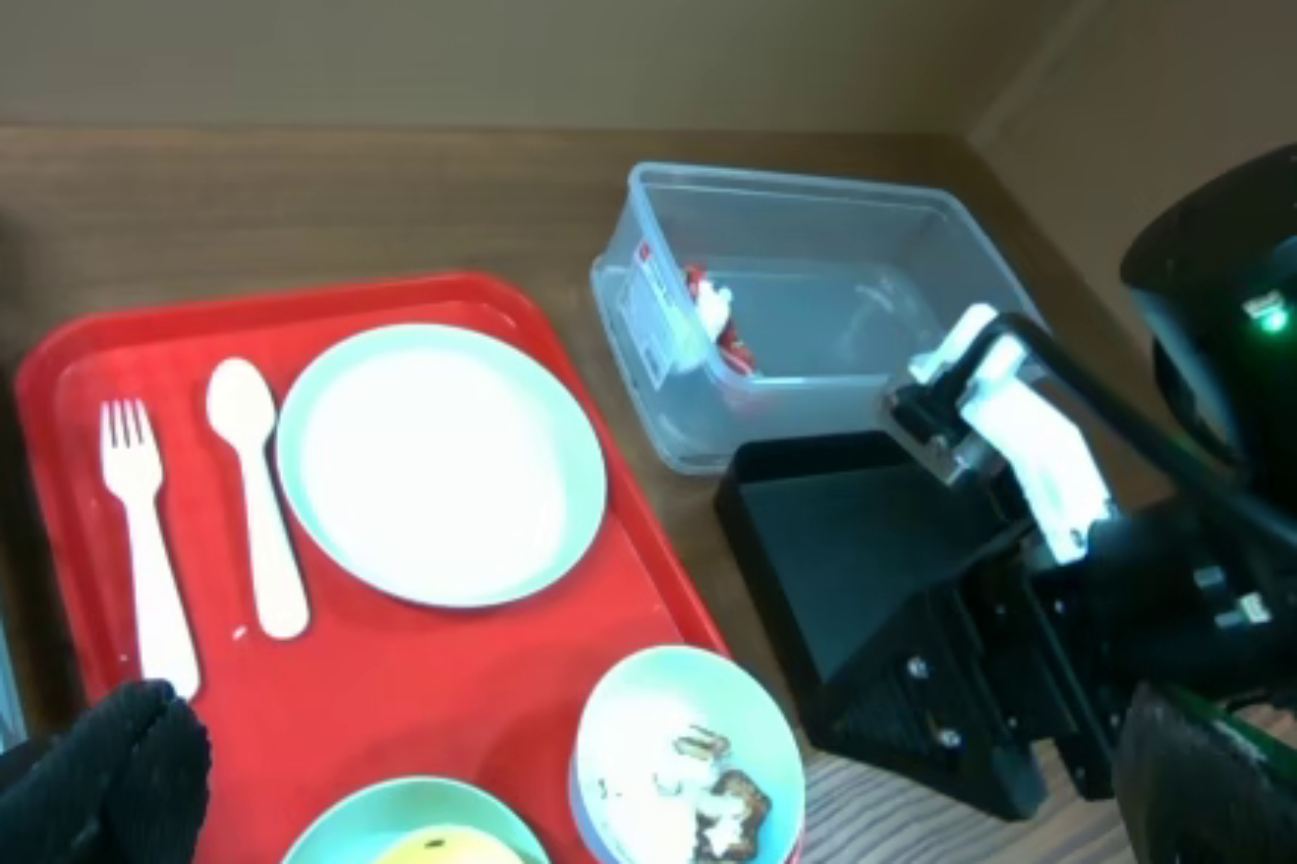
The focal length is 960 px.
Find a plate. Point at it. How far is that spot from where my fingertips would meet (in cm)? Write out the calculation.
Where the fingertips would meet: pixel (653, 731), depth ≈ 9.5 cm
Plate: pixel (434, 446), depth ≈ 55.1 cm
Forward = object depth - fingertip depth = 55.1 - 9.5 = 45.6 cm
Right of the fingertips ≈ -13.0 cm
Down from the fingertips ≈ -0.3 cm
Total distance = √(forward² + right² + down²) = √(45.6² + (-13.0)² + (-0.3)²) = 47.4 cm
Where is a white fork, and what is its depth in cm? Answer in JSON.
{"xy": [134, 458], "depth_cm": 47.1}
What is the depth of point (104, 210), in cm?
56.1
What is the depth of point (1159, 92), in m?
0.890
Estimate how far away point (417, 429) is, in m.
0.552
